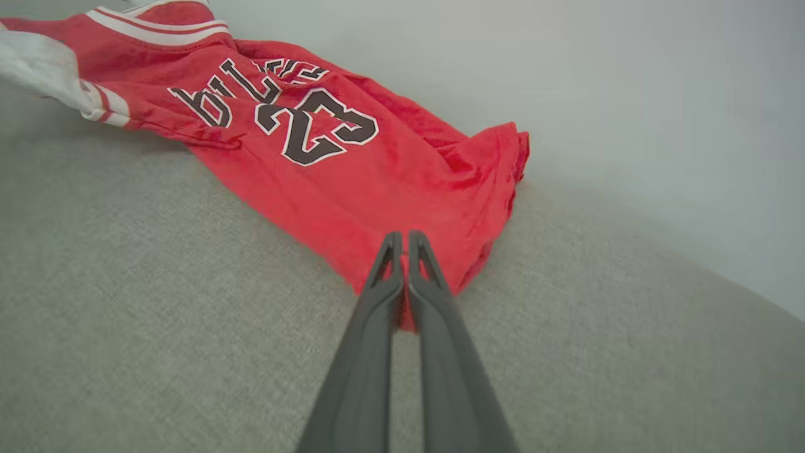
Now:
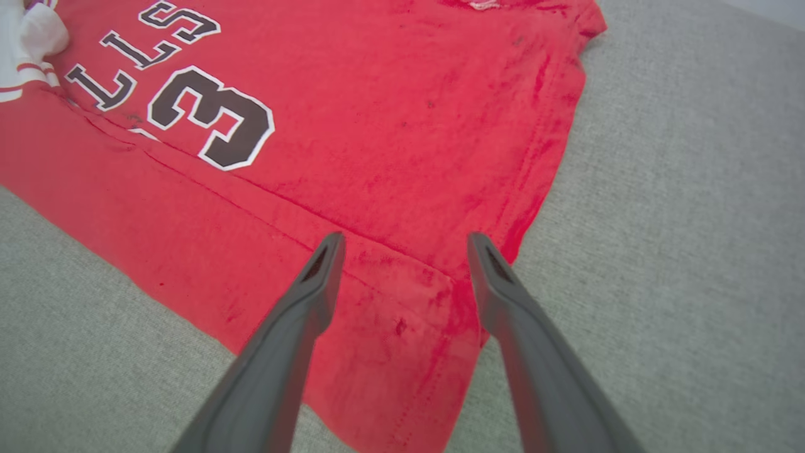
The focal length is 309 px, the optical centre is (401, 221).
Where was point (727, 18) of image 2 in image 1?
[628, 278]
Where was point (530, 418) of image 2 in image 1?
on the gripper
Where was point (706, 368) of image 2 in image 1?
out of view
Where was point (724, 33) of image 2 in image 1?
[624, 298]
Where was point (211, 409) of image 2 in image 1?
on the gripper
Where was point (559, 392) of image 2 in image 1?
on the gripper
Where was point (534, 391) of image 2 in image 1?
on the gripper
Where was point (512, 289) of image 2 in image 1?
on the gripper
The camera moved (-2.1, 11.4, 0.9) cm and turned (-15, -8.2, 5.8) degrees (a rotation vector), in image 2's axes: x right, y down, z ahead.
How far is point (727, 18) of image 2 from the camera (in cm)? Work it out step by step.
In image 1: (628, 278)
Lens distortion: too large to triangulate
Depth: about 21.0 cm
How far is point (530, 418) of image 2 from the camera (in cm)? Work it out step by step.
In image 1: it moves with the camera, so can't triangulate
Depth: about 6.1 cm
